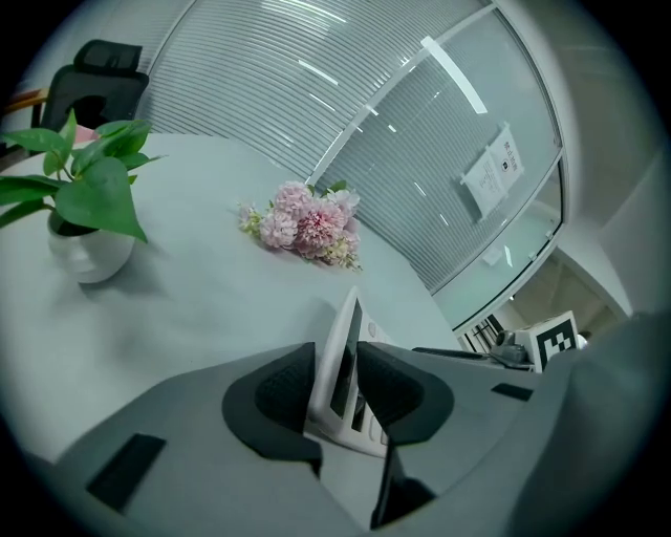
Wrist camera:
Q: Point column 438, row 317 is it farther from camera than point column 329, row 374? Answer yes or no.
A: yes
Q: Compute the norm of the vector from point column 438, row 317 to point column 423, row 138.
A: 29.3 inches
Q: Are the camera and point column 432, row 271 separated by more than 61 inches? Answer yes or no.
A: no
